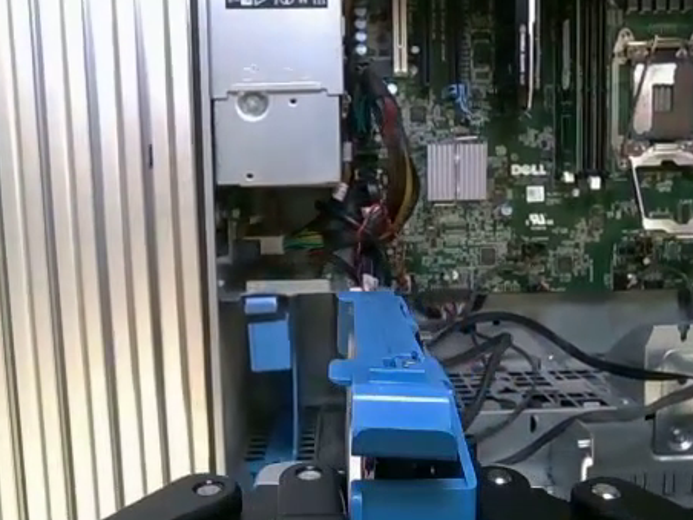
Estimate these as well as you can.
**dist pixel (466, 500) to pixel (126, 192), in cm?**
44.7 centimetres

**For this image, determine the depth of pixel (466, 264). I need it in cm.**
47.1 centimetres

**Can you tell how far pixel (612, 201) is from the camera, in cm?**
46.5 centimetres

**Please determine how far apart pixel (68, 126) and pixel (426, 109) are. I need it in cm.**
28.8 centimetres

